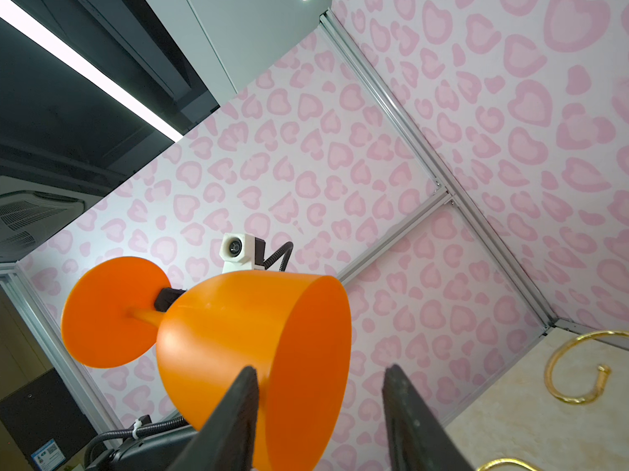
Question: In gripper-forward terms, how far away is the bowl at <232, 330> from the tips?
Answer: Approximately 23 mm.

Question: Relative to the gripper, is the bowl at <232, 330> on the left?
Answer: Yes.

